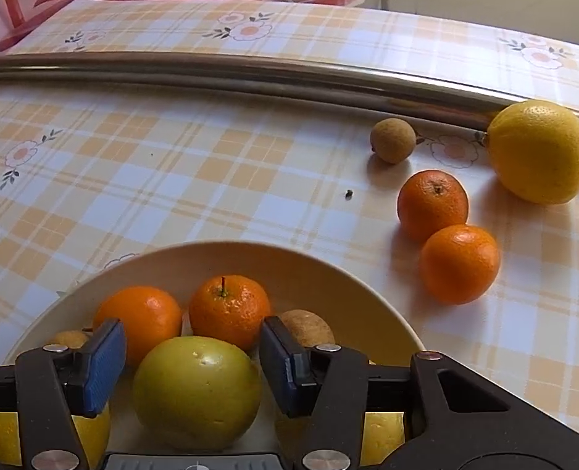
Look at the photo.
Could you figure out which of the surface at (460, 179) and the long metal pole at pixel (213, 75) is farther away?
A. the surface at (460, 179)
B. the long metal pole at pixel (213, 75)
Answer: B. the long metal pole at pixel (213, 75)
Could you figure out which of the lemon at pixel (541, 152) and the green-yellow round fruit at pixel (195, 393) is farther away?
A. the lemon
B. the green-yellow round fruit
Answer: A. the lemon
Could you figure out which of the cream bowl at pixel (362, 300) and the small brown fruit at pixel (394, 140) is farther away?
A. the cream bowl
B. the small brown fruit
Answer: B. the small brown fruit
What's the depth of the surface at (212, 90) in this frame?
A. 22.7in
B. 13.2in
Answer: B. 13.2in
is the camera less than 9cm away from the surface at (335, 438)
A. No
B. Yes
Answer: B. Yes
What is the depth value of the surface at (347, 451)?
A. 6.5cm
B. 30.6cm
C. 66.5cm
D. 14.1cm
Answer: A. 6.5cm
